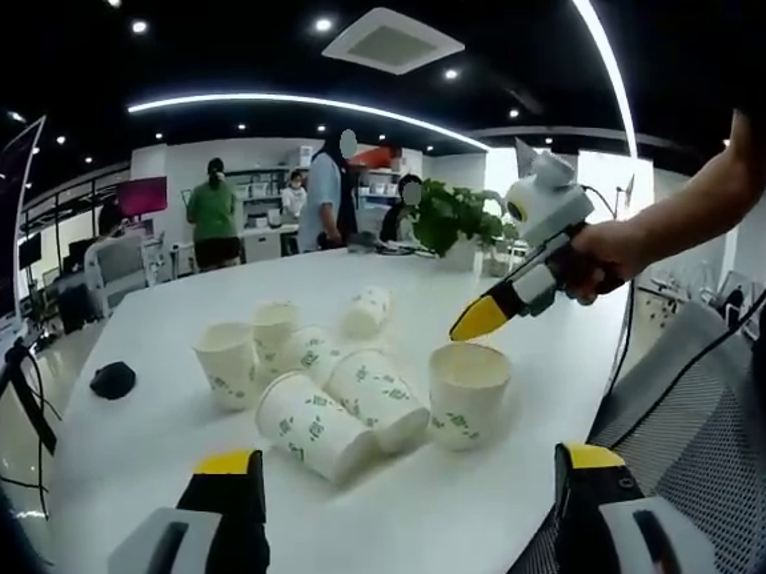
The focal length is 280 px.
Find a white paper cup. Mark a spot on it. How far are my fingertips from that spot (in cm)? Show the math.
Where the fingertips would meet: at (401, 428), depth: about 12.4 cm
White paper cup: at (470, 373), depth: about 23.6 cm
Forward = object depth - fingertip depth = 23.6 - 12.4 = 11.2 cm
Right of the fingertips: about 5.7 cm
Down from the fingertips: about -0.4 cm
Total distance = sqrt(forward^2 + right^2 + down^2) = sqrt(11.2^2 + 5.7^2 + (-0.4)^2) = 12.6 cm
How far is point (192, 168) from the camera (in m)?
3.20
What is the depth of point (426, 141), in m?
5.82
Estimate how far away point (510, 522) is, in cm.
16.4
